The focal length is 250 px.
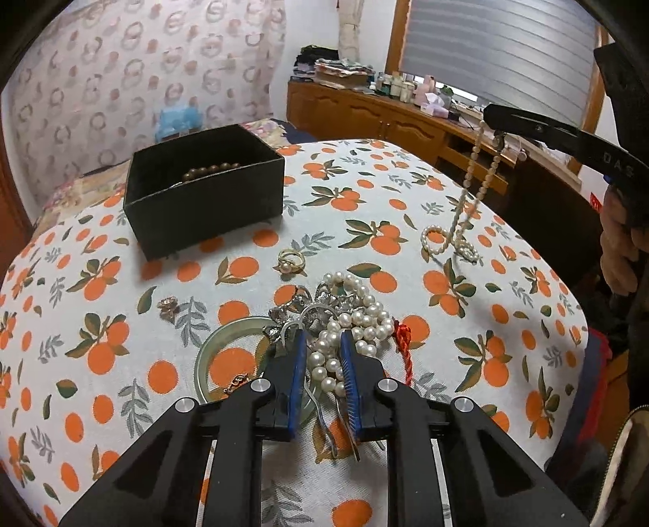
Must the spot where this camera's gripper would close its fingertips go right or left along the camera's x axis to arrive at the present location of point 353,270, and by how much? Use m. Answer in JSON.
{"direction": "right", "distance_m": 0.023}

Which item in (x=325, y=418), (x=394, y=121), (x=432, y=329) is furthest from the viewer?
(x=394, y=121)

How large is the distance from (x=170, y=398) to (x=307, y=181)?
24.7 centimetres

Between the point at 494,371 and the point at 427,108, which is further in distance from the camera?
the point at 427,108

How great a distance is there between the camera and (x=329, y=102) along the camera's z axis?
4.940ft

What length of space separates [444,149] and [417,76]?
2.934ft

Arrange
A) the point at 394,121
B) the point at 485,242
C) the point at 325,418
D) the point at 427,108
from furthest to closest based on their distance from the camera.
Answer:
the point at 394,121 > the point at 427,108 > the point at 485,242 > the point at 325,418

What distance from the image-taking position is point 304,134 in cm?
119.5

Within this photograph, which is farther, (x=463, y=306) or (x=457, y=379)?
(x=463, y=306)

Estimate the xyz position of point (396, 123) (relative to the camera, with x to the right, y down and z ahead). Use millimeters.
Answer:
(414, -883, 1205)

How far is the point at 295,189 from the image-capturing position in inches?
10.00

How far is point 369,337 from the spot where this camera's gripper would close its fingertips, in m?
0.026

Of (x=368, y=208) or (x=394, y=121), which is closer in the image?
(x=368, y=208)

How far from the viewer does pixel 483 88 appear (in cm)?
100.1

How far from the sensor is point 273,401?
0.072 metres

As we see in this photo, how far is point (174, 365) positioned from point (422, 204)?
28.9 cm

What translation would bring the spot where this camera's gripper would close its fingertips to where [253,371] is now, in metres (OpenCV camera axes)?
(-0.039, 0.019, -0.002)

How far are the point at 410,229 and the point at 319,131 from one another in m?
1.870

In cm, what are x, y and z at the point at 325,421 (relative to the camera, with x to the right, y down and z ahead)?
(0.0, 7.7, 11.6)

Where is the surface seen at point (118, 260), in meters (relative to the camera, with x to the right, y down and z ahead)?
(-0.179, -0.013, 0.163)

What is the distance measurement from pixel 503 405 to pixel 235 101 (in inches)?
88.53

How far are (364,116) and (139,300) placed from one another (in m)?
1.636

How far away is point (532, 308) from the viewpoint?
188 millimetres

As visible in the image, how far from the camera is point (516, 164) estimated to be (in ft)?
1.686

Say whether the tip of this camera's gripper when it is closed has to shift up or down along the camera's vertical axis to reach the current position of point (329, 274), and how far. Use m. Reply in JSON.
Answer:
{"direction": "up", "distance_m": 0.036}

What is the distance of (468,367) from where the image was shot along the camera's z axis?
0.144 metres

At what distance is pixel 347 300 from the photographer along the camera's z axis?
0.525ft
